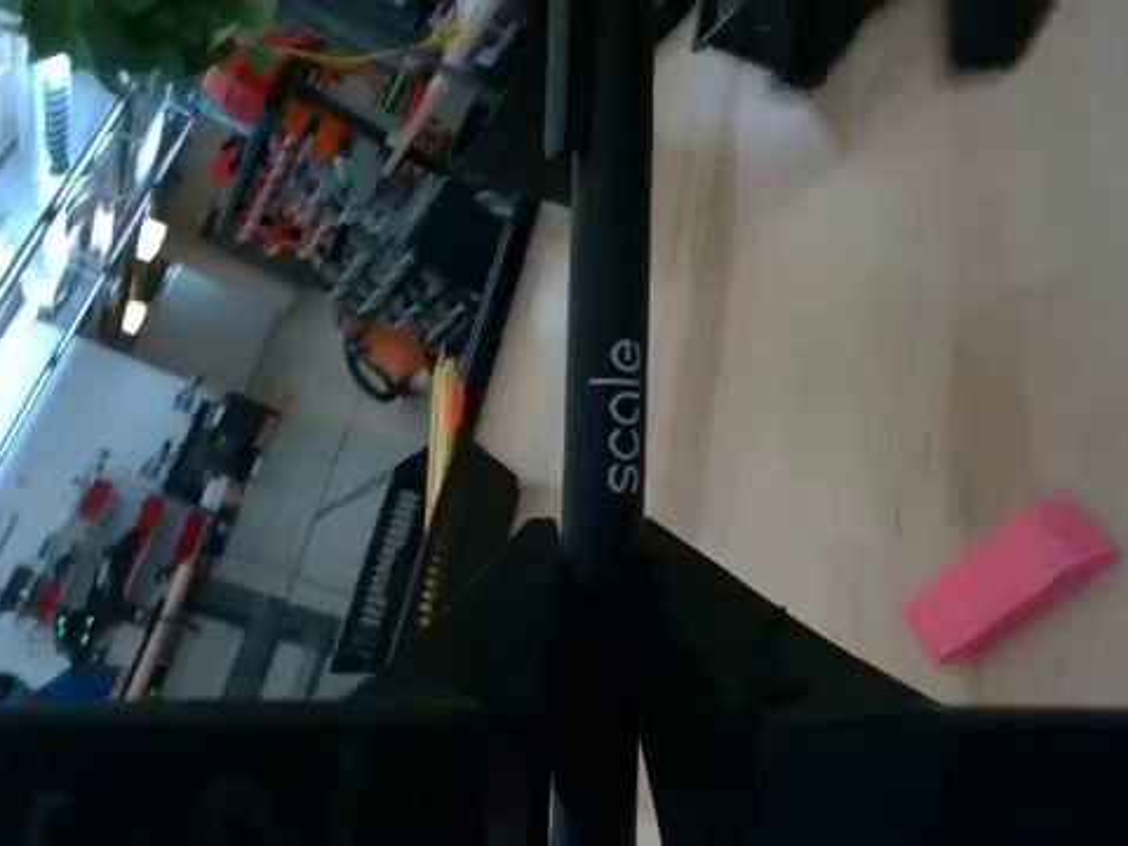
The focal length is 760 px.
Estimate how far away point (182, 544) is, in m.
4.012
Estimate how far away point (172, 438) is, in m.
4.099
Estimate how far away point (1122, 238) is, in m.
0.209
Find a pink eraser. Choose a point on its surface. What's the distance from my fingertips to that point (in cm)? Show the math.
Where the fingertips would meet: pixel (602, 564), depth: about 11.0 cm
Pink eraser: pixel (1046, 551), depth: about 18.6 cm
Ahead = object depth - fingertip depth = 18.6 - 11.0 = 7.6 cm
Right of the fingertips: about 11.7 cm
Down from the fingertips: about 1.1 cm
Straight-line distance = sqrt(ahead^2 + right^2 + down^2) = sqrt(7.6^2 + 11.7^2 + 1.1^2) = 14.0 cm
